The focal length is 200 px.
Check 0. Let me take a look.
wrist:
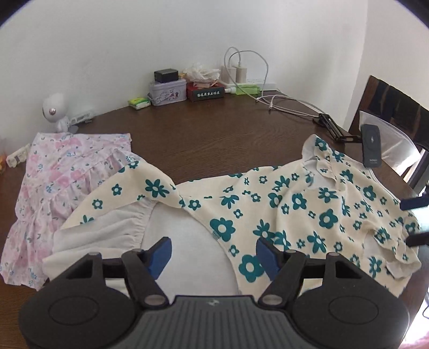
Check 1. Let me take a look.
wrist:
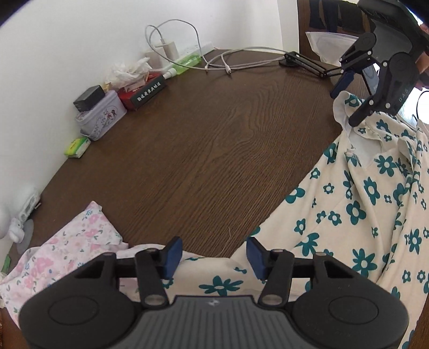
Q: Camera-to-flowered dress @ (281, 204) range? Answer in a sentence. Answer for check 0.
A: Looking through the camera, the flowered dress @ (281, 204) is about 25.3 cm away.
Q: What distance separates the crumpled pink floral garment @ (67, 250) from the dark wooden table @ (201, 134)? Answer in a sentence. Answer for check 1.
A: The distance from the crumpled pink floral garment @ (67, 250) to the dark wooden table @ (201, 134) is 23.8 cm.
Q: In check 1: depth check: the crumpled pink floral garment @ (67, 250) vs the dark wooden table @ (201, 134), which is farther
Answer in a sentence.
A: Comparing the crumpled pink floral garment @ (67, 250) with the dark wooden table @ (201, 134), the object at greater depth is the dark wooden table.
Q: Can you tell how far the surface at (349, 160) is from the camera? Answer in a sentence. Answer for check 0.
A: The scene depth at the surface at (349, 160) is 32.5 cm.
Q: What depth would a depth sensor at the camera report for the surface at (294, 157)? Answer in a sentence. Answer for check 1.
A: The range from the camera to the surface at (294, 157) is 22.4 cm.
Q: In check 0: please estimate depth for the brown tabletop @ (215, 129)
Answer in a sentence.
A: The distance between the lens and the brown tabletop @ (215, 129) is 41.5 cm.
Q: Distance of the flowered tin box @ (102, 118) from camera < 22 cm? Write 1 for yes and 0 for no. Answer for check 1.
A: 0
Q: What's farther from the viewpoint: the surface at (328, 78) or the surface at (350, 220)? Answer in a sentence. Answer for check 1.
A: Between the surface at (328, 78) and the surface at (350, 220), the more distant from the lens is the surface at (328, 78).
